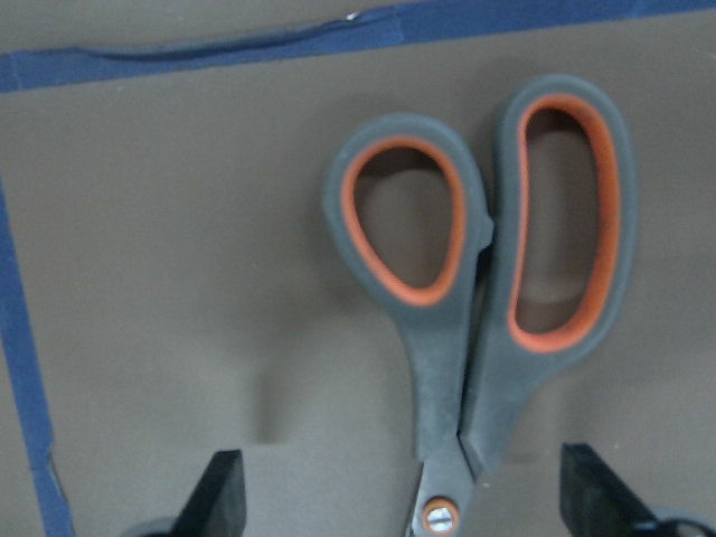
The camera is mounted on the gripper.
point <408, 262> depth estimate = 142 mm
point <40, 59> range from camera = 137 mm
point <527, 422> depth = 150 mm
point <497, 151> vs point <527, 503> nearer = point <497, 151>
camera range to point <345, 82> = 135 mm
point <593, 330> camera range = 140 mm
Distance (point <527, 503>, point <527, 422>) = 26 mm
